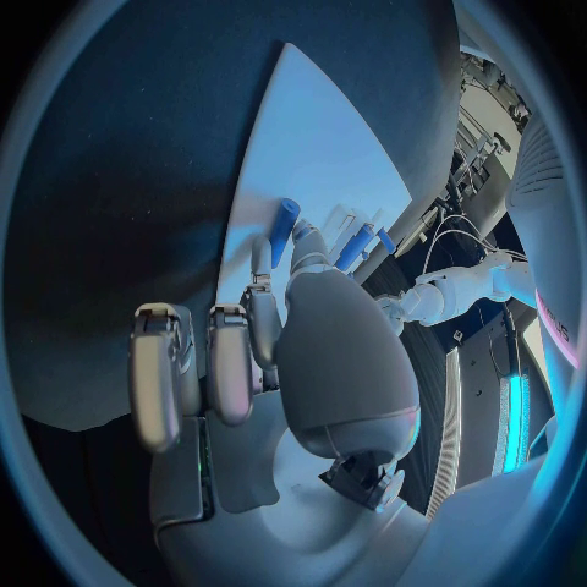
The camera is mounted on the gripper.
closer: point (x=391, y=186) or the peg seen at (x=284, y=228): peg seen at (x=284, y=228)
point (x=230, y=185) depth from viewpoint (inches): 3.3
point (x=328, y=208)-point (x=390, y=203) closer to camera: point (x=328, y=208)
